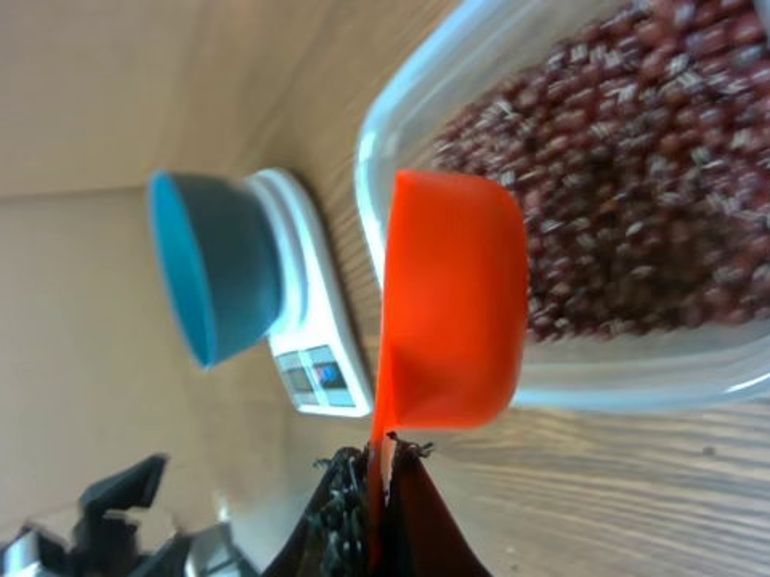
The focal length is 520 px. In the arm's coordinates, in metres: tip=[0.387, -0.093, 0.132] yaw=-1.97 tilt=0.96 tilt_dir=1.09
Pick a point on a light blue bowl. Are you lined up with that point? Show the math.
Light blue bowl: pixel (210, 229)
Spot straight below the gripper: (634, 360)
Gap right in the image ~ -0.303 m
Gap up in the image ~ -0.026 m, after correcting for the viewing angle (in raw pixels, the point is above the landing spot)
Image right, in the arm's axes = (cos(yaw), sin(yaw)) = (cos(-1.97), sin(-1.97)) = (-0.389, -0.921)
Image up, in the arm's axes = (-sin(yaw), cos(yaw)) = (0.921, -0.389)
Move = gap right * image right + gap up * image up = -0.303 * (-0.389, -0.921) + (-0.026) * (0.921, -0.389) = (0.094, 0.289) m
Target = tip + move = (0.387, -0.093) + (0.094, 0.289) = (0.481, 0.196) m
Distance to move = sqrt(0.094**2 + 0.289**2) = 0.304 m
Lined up (within 0.02 m)? 0.304 >= 0.02, so no
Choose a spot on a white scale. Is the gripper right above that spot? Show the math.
White scale: pixel (315, 347)
Spot straight below the gripper: (634, 360)
Gap right in the image ~ -0.294 m
Gap up in the image ~ -0.134 m, after correcting for the viewing angle (in raw pixels, the point is above the landing spot)
Image right, in the arm's axes = (cos(yaw), sin(yaw)) = (cos(-1.97), sin(-1.97)) = (-0.389, -0.921)
Image up, in the arm's axes = (-sin(yaw), cos(yaw)) = (0.921, -0.389)
Move = gap right * image right + gap up * image up = -0.294 * (-0.389, -0.921) + (-0.134) * (0.921, -0.389) = (-0.009, 0.323) m
Target = tip + move = (0.387, -0.093) + (-0.009, 0.323) = (0.378, 0.230) m
Distance to move = sqrt((-0.009)**2 + 0.323**2) = 0.323 m
Lined up (within 0.02 m)? 0.323 >= 0.02, so no
